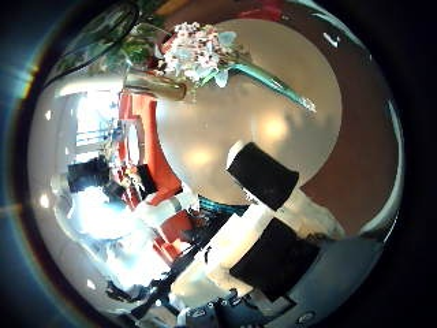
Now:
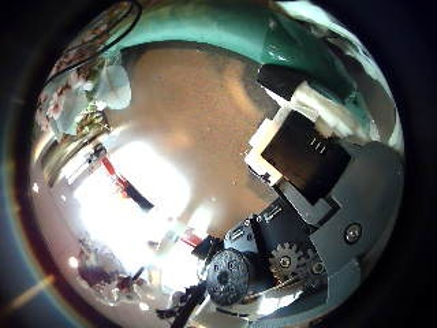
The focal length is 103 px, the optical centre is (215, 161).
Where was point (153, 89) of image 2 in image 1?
[238, 86]
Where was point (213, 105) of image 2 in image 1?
[258, 95]
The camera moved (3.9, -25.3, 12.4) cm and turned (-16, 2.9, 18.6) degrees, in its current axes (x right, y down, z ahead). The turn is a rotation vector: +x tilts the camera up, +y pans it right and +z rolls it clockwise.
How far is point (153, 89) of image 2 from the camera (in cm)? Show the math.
In image 1: (238, 86)
Lens distortion: too large to triangulate
Estimated depth ≈ 8.8 cm
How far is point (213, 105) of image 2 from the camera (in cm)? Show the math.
In image 1: (258, 95)
Lens distortion: too large to triangulate
Estimated depth ≈ 7.9 cm
